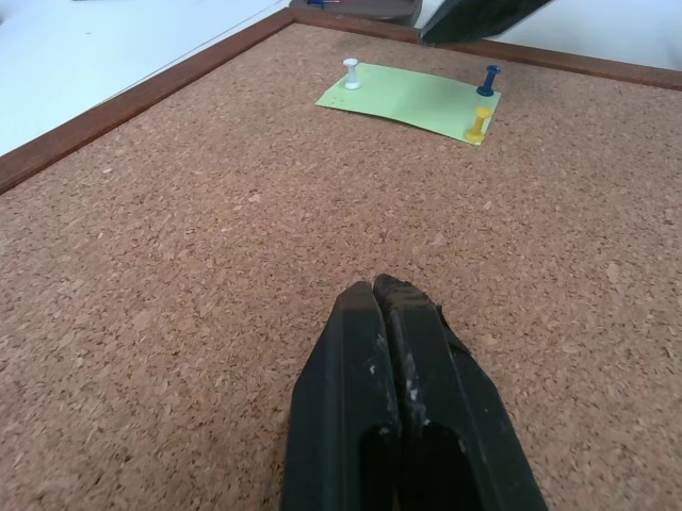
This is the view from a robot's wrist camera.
Input: Camera distance of the yellow pin at (476, 126)? No need to be exact. Use a full sentence.
Output: The yellow pin at (476, 126) is at a depth of 17 centimetres.
Input: Tell me whether pixel (28, 455) is closer to the camera than pixel (598, 83). Answer yes or no.
Output: yes
Input: distance the dark blue pushpin at (488, 81) and pixel (390, 224)
No need to be exact. Use a full sentence.
Output: As the crow flies, the dark blue pushpin at (488, 81) to pixel (390, 224) is 11 centimetres.
Input: How far does pixel (390, 224) lie from the point of view of this shot? No need to be exact. Use a full sentence.
Output: The estimated depth of pixel (390, 224) from the camera is 13 centimetres.
